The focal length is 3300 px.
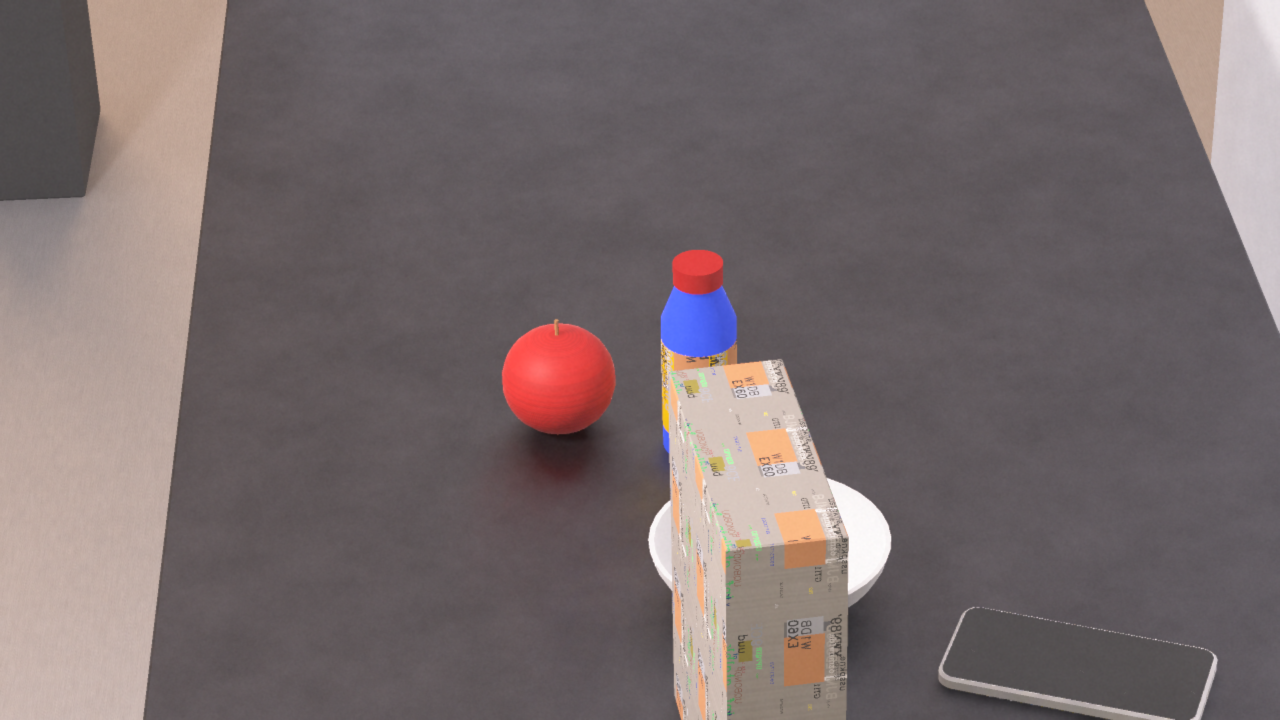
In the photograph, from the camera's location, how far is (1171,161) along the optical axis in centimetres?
230.9

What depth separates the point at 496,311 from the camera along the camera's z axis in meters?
2.160

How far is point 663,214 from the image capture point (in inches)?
89.05

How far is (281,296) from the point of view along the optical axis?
218.2 cm

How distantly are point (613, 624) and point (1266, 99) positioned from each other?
1068 millimetres

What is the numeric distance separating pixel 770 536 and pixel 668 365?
1.358 feet

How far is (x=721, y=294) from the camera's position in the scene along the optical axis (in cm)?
196.3

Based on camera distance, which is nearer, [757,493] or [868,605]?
[757,493]

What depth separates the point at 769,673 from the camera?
1.614 metres

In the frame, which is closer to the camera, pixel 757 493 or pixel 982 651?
pixel 757 493

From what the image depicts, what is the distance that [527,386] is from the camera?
6.568 feet

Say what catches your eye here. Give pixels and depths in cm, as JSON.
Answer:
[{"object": "box", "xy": [753, 552], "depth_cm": 157.3}]

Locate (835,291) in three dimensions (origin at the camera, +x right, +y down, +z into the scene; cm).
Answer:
(12.9, -4.5, 217.2)

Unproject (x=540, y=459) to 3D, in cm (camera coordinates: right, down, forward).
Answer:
(-6.1, 6.1, 201.5)

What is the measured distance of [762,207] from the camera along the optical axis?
7.438 ft

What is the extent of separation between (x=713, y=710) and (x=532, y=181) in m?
0.712

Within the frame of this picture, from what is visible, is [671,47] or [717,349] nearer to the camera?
[717,349]

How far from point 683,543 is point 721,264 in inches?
11.27
